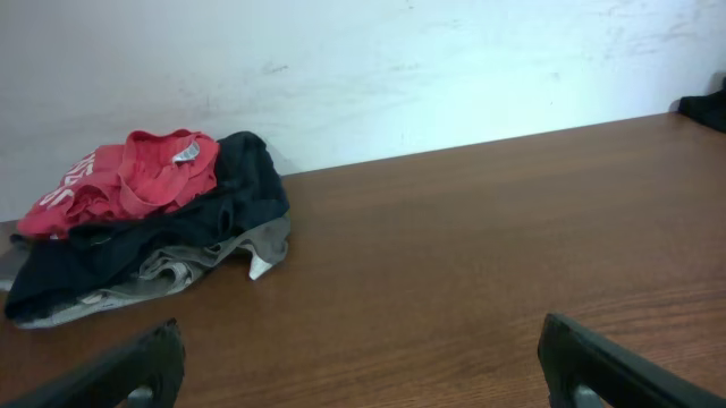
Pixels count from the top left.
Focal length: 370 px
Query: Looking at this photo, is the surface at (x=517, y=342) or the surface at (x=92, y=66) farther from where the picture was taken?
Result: the surface at (x=92, y=66)
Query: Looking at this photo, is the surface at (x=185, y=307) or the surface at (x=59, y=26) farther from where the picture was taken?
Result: the surface at (x=59, y=26)
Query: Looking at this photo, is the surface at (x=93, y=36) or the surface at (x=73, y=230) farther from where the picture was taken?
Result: the surface at (x=93, y=36)
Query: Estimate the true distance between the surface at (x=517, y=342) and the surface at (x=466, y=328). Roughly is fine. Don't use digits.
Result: four centimetres
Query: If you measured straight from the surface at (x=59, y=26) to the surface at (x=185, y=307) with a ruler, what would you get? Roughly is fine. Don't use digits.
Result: forty-two centimetres
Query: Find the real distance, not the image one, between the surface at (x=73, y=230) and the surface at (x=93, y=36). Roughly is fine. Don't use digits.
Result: twenty-eight centimetres
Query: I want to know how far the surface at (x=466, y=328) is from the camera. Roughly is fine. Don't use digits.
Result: thirty centimetres
